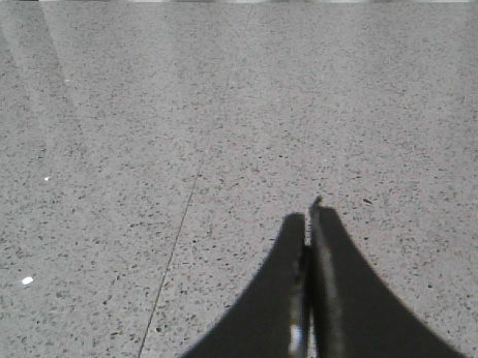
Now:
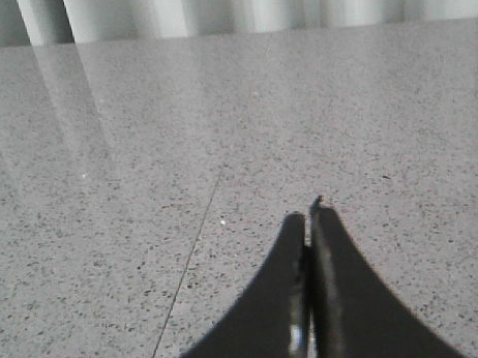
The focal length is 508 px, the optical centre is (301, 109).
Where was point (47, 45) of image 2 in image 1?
[7, 1]
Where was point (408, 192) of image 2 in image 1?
[389, 222]
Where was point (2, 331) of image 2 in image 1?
out of view
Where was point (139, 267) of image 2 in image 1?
[104, 301]
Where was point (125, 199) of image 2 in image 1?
[91, 211]
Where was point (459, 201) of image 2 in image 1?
[441, 236]
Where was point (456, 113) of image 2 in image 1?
[442, 124]
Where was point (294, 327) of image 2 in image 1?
on the gripper
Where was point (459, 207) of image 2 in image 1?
[440, 243]
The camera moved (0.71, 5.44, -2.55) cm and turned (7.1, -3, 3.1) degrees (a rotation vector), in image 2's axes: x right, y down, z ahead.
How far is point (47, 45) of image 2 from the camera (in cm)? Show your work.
Same point in image 1: (7, 1)
Lens distortion: small
With the camera's turn undone = (7, 1) rotated by (-7.1, 3, -3.1) degrees = (42, 82)
Disparity in y = 82 − 45 = 37 px
Pixels from centre = 82 − 109 = -27 px
Depth = (focal length × move down − pixels from centre × move ahead) ÷ disparity = (508 × 5.44 − (-27) × (-2.55)) ÷ 37 = (2763.52 − 68.85) ÷ 37 = 2694.67 ÷ 37 = 72.8 cm
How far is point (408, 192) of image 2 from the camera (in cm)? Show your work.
Same point in image 1: (389, 222)
Lens distortion: small
With the camera's turn undone = (389, 222) rotated by (-7.1, 3, -3.1) degrees = (428, 286)
Disparity in y = 286 − 192 = 94 px
Pixels from centre = 286 − 109 = 177 px
Depth = (focal length × move down − pixels from centre × move ahead) ÷ disparity = (508 × 5.44 − 177 × (-2.55)) ÷ 94 = (2763.52 − (-451.35)) ÷ 94 = 3214.87 ÷ 94 = 34.2 cm
